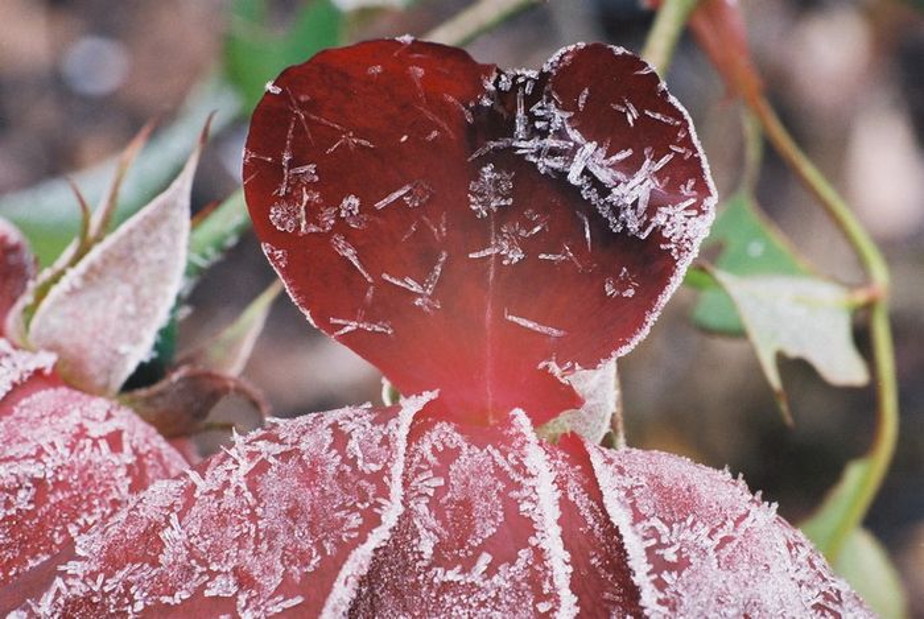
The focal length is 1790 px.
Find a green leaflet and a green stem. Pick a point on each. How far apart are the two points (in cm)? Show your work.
Green leaflet: pixel (797, 325), depth ≈ 12.5 cm
Green stem: pixel (877, 325), depth ≈ 13.3 cm
Offset in the image plane ≈ 0.7 cm
Depth offset = 13.3 - 12.5 = 0.8 cm
Total distance = √(offset in the image plane² + depth offset²) = √(0.7² + 0.8²) = 1.1 cm
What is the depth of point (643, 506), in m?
0.079
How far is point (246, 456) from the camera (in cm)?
8.1
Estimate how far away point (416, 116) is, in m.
0.081
